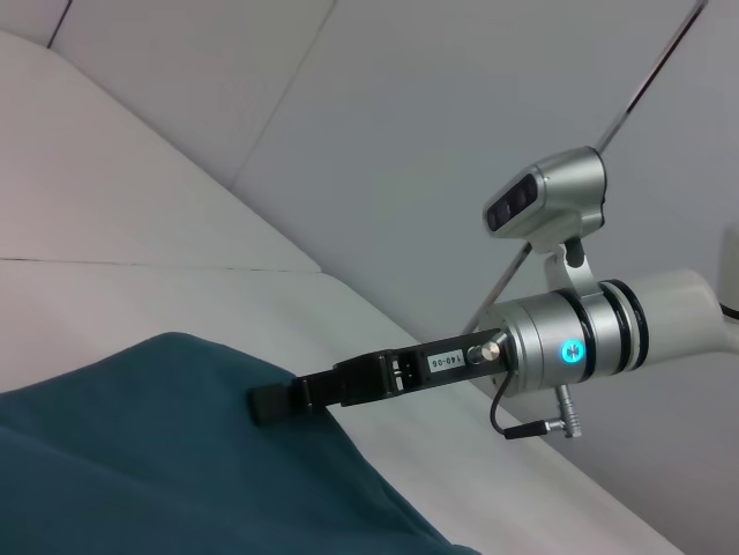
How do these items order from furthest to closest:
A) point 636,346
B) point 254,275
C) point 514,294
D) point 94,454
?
point 514,294, point 254,275, point 636,346, point 94,454

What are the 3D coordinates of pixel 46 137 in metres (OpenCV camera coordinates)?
(-0.324, -0.150, 0.730)

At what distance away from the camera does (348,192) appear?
91.9 centimetres

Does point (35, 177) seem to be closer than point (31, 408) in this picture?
No

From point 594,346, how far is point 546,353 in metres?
0.03

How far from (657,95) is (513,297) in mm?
271

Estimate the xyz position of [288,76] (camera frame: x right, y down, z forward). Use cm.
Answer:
(-9.9, -27.8, 95.3)

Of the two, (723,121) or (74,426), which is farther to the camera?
(723,121)

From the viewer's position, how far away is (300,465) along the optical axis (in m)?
0.42

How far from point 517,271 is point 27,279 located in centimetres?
55.1

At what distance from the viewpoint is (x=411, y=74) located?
88.3 centimetres

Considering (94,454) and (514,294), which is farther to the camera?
(514,294)

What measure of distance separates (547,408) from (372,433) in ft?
1.12

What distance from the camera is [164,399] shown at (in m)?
0.40

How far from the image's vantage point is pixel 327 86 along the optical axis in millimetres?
930

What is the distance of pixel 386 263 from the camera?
2.947 feet

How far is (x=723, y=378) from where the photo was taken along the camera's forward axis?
0.76 m

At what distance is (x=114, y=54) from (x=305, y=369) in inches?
27.68

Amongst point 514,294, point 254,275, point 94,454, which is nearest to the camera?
point 94,454

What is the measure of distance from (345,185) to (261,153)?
5.42 inches

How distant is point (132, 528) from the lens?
0.30 meters

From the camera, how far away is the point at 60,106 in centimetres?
85.6

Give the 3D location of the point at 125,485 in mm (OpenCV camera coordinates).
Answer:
(-109, 93, 327)
